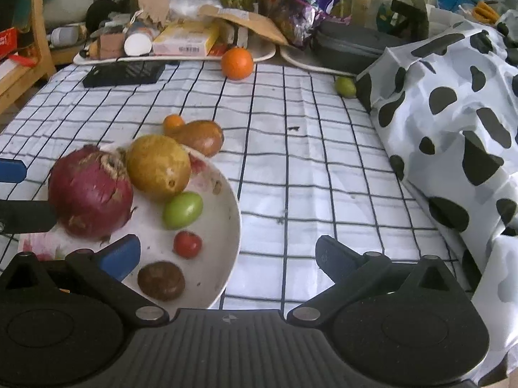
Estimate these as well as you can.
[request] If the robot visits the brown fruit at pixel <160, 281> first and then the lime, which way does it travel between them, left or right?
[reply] right
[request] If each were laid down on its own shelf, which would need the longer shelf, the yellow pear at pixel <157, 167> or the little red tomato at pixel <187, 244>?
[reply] the yellow pear
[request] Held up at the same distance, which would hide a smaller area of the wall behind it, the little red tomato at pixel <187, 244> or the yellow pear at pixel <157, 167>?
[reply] the little red tomato
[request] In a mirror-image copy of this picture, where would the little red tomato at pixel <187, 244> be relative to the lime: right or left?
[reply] right
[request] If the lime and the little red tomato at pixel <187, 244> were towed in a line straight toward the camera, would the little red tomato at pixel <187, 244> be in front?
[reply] yes
